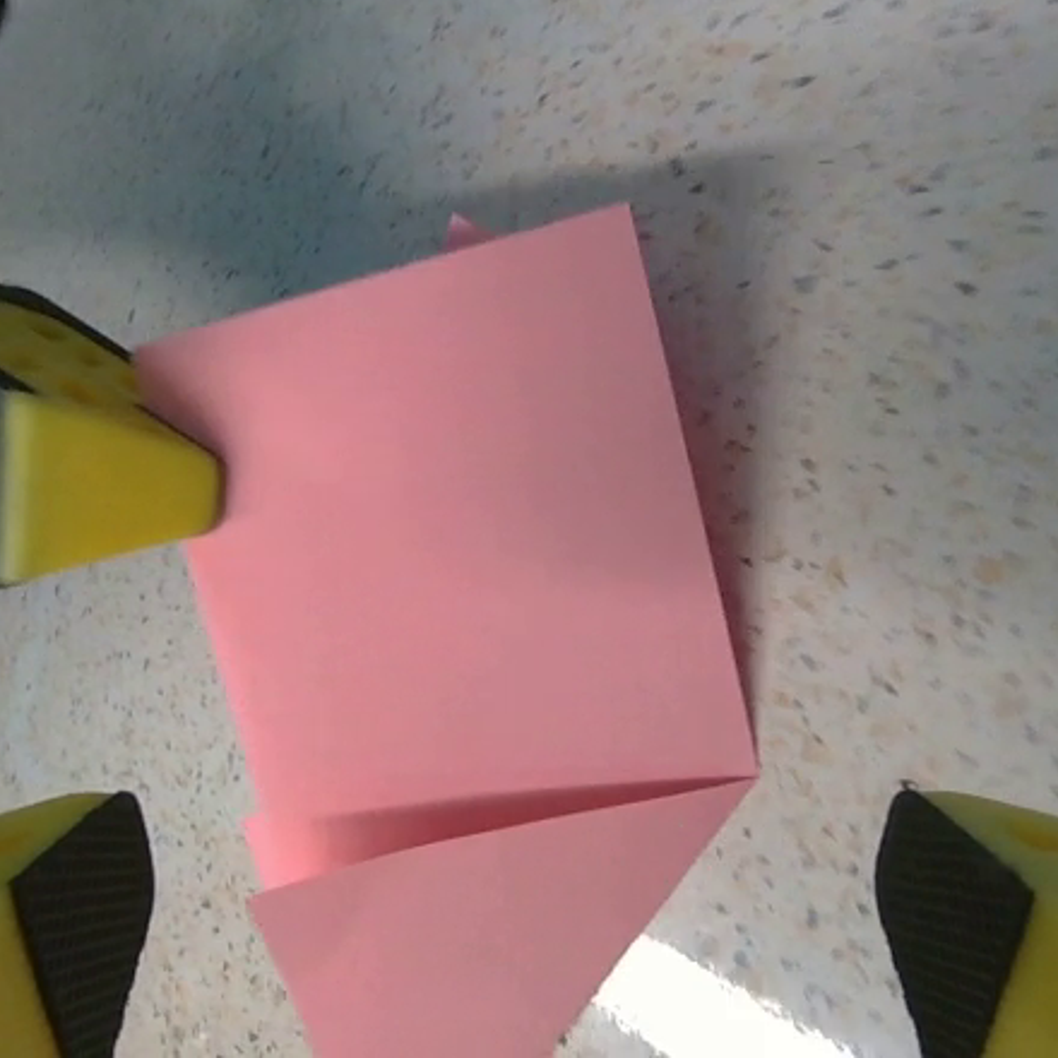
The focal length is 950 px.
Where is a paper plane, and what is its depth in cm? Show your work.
Position in the image: (448, 551)
Opposite edges: (234, 714), (720, 598)
Size in the image = sqrt((720 - 234)**2 + (714 - 598)**2) = 500 px
True size ~ 9.6 cm
Distance from the camera = focal length * true size / size in the image = 950 * 9.6 / 500 = 18.2 cm
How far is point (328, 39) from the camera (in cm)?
27.7
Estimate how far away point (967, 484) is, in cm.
14.7
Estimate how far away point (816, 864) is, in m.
0.155
